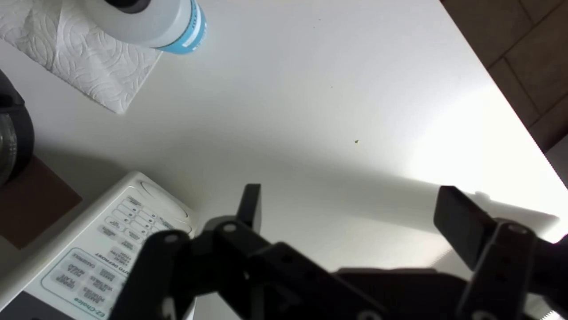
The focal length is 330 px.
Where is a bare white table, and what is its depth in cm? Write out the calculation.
Pixel: (288, 111)
Edge pixels: (36, 138), (531, 138)
Size in the image = 531 − 36 = 495 px
True size ≈ 64.9 cm
Depth = focal length × true size ÷ size in the image = 330 × 64.9 ÷ 495 = 43.3 cm
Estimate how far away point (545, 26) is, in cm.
115.3
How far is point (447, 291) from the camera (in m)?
0.088
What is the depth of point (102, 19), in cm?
20.5
